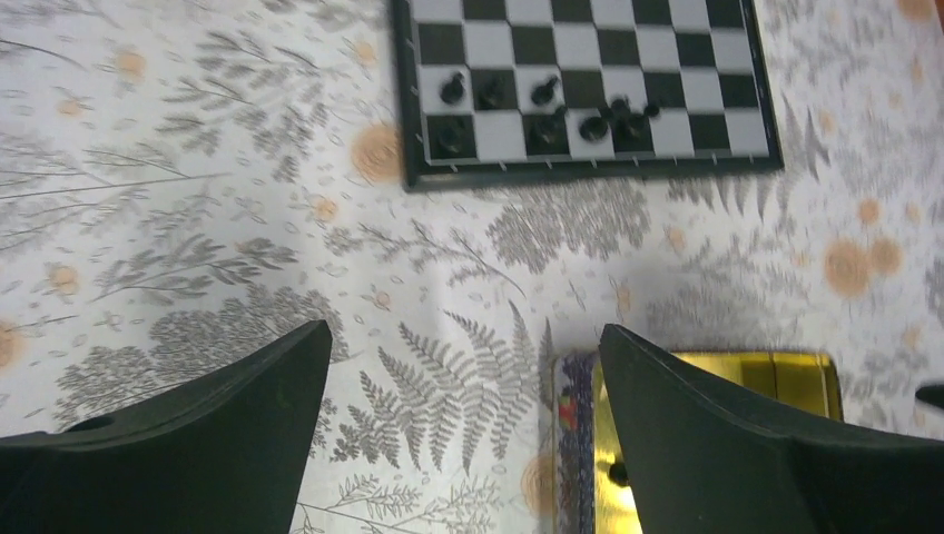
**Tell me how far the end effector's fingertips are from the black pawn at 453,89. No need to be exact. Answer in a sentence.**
The distance separating the black pawn at 453,89 from the fingertips is 21cm.

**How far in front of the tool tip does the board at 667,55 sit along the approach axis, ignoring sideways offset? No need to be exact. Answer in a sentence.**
Depth-wise, along the approach, the board lies in front of the fingers by 26cm.

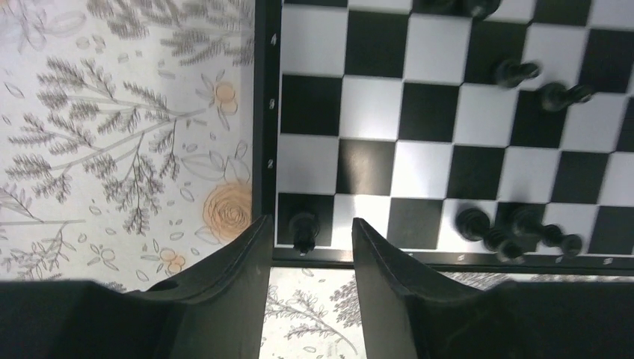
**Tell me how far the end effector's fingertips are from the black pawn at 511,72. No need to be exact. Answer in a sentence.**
The distance separating the black pawn at 511,72 from the fingertips is 12cm.

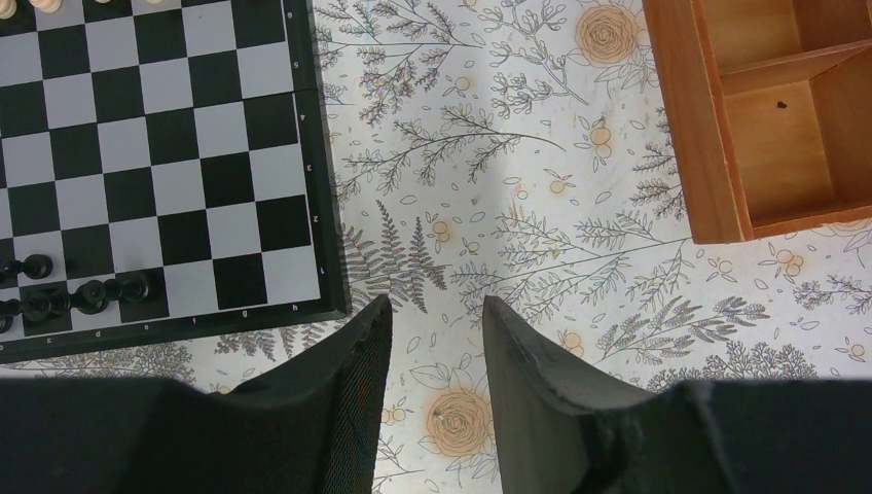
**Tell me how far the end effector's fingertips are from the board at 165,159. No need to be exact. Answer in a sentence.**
The distance separating the board from the fingertips is 23cm.

